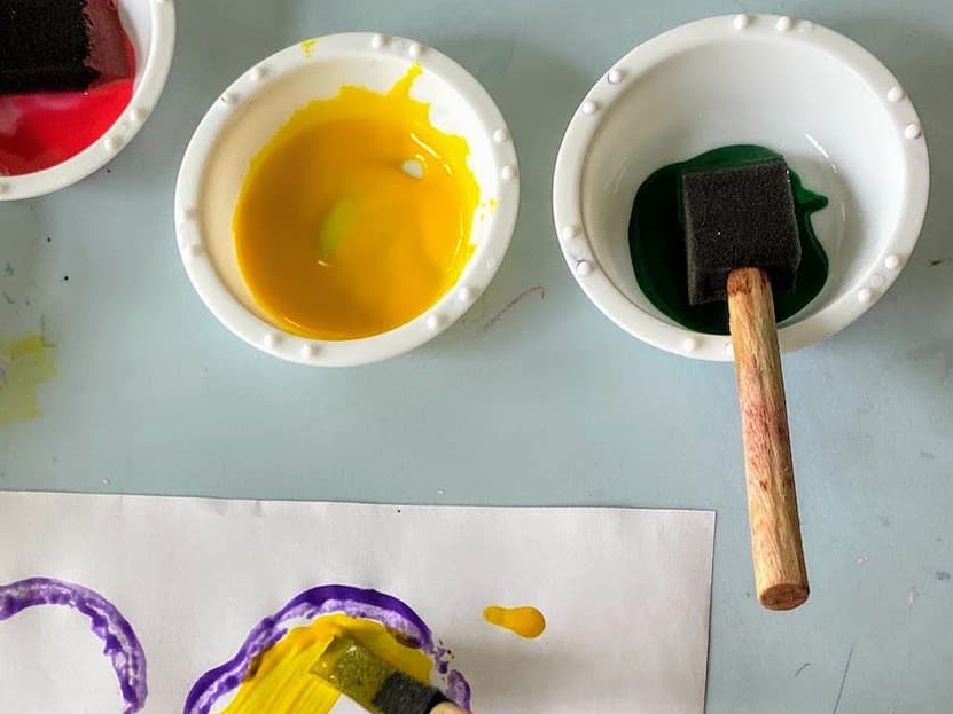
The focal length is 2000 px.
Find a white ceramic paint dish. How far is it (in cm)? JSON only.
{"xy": [756, 108], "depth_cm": 60.2}
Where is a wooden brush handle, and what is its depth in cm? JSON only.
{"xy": [767, 445], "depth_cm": 55.3}
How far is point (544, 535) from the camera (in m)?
0.612
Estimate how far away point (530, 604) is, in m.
0.612
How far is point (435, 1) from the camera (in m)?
0.624
